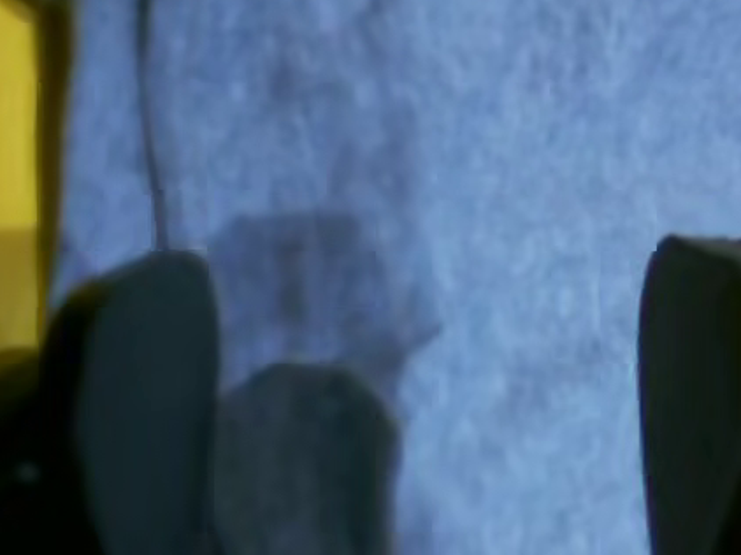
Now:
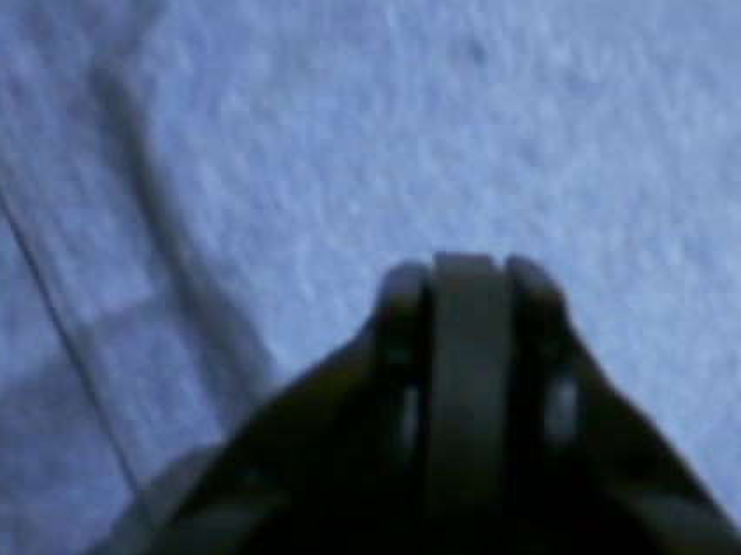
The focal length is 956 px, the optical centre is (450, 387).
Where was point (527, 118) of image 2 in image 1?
hidden
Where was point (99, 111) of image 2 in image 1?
[328, 411]
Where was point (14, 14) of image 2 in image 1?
[276, 294]
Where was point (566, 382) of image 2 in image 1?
on the gripper
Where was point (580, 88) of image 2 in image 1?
out of view
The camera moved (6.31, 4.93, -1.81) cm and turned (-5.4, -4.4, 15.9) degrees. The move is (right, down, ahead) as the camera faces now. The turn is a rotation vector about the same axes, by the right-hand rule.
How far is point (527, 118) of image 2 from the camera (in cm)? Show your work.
In image 1: hidden, so can't triangulate
Depth ≈ 23.6 cm
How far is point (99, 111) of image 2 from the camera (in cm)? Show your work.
In image 1: (328, 411)
Lens distortion: small
Without the rotation = (328, 411) rotated by (5.4, 4.4, -15.9) degrees = (400, 344)
Parallax in x = 400 - 99 = 301 px
Pixels from centre = 400 - 450 = -50 px
Depth = (focal length * move right - pixels from centre * move ahead) / parallax = (956 * 6.31 - (-50) * (-1.81)) / 301 = (6032.36 - 90.5) / 301 = 5941.86 / 301 = 19.7 cm
